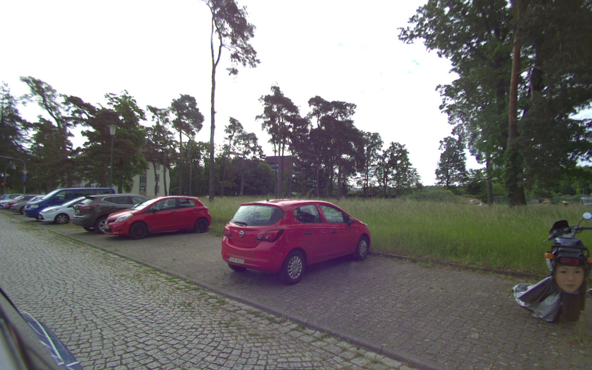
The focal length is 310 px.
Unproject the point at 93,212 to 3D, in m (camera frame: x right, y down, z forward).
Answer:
(-7.78, 1.10, 12.12)

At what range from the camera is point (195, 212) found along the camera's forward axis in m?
12.5

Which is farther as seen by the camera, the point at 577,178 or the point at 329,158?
the point at 329,158

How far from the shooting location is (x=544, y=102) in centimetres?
1687

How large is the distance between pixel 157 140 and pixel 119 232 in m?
76.4

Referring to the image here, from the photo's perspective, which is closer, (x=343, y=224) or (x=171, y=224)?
(x=343, y=224)

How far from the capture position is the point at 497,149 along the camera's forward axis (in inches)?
992

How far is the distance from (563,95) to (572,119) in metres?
1.66

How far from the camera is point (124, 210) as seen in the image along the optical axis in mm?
11314

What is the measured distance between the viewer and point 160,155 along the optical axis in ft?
256

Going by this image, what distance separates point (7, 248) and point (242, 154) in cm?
7123

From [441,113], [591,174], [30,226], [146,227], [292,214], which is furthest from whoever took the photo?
[441,113]

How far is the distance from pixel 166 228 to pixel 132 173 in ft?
154

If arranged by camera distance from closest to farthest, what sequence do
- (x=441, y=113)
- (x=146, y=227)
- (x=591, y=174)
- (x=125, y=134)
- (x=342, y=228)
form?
(x=342, y=228) → (x=146, y=227) → (x=591, y=174) → (x=441, y=113) → (x=125, y=134)

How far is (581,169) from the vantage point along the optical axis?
68.2ft

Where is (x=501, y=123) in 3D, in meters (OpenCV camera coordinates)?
(17.77, -4.98, 26.06)

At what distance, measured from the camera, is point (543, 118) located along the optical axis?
55.1 feet

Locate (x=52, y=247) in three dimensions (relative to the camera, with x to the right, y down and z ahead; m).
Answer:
(-6.93, 1.80, 8.93)

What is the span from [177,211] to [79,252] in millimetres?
3856

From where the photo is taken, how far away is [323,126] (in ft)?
186

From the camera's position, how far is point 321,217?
612 cm

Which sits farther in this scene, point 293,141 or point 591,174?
point 293,141

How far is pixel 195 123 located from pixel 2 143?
46409 mm
